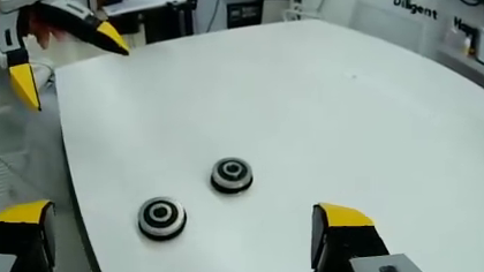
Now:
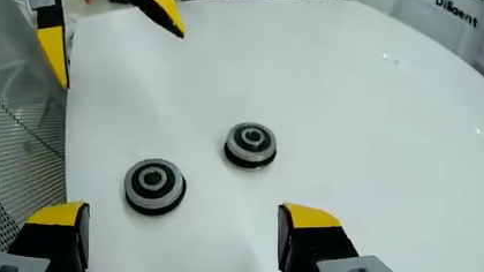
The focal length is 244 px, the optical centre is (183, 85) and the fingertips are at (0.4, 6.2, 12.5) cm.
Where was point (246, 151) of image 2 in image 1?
[228, 181]
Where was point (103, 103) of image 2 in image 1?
[98, 152]
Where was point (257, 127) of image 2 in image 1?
[235, 160]
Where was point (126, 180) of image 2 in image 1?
[138, 215]
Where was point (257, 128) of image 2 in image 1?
[235, 161]
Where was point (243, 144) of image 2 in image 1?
[225, 176]
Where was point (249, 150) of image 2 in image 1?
[231, 180]
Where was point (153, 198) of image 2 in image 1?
[163, 227]
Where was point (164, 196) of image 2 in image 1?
[171, 225]
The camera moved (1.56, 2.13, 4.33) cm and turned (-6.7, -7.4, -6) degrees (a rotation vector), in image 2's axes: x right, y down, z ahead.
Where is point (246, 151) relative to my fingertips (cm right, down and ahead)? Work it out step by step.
Same point in image 1: (228, 181)
Lens distortion: small
Corrected for the turn = (228, 181) rotated by (6.7, 7.4, 6) degrees = (250, 157)
Disparity in y = 157 - 151 = 6 px, too small to triangulate
Depth ≈ 18.1 cm
Right of the camera ≈ 4.9 cm
Down from the camera ≈ 5.2 cm
From the fingertips = (right, down, depth) - fingertips = (4.9, 5.2, 18.1) - (0.4, 6.2, 12.5) = (4.5, -1.0, 5.6) cm
Would the fingertips close on that exact spot? no
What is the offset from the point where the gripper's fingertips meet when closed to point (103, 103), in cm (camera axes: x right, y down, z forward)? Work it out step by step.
Same point in image 1: (98, 152)
Lens distortion: too large to triangulate
Depth ≈ 26.0 cm
Right of the camera ≈ -8.9 cm
Down from the camera ≈ 2.0 cm
From the fingertips = (right, down, depth) - fingertips = (-8.9, 2.0, 26.0) - (0.4, 6.2, 12.5) = (-9.3, -4.2, 13.5) cm
Would the fingertips close on that exact spot? no
